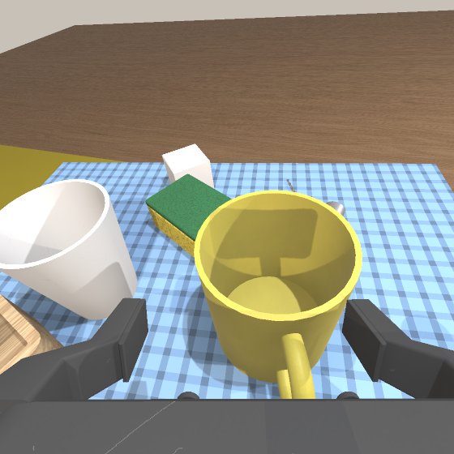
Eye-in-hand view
Question: my fingertips and the block near (x=188, y=164), less than 50 centimetres apart? True or false?
Answer: True

Question: Please identify which of the mug near (x=276, y=276) and the sponge near (x=184, y=209) is closest to the gripper fingertips.
Answer: mug

Question: Tell me how much farther the gripper must advance to line up with the cup near (x=55, y=229). Report lengths in cm. Just the number.
Answer: 11.9

Question: How far is the cup near (x=55, y=229) displaced sideways from the gripper fingers, in cm? Just the number. Positive means right.
Answer: -14.8

Question: If the end effector should aim straight at pixel (x=76, y=205), what in-plane move is needed, in cm? Just the number. Positive means right and up.
Answer: (-12.9, 1.9)

Question: Required end-effector translation to pixel (x=190, y=387), in cm? Just the number. Count right and up and forward as positive.
Answer: (-3.3, -9.5, 5.2)

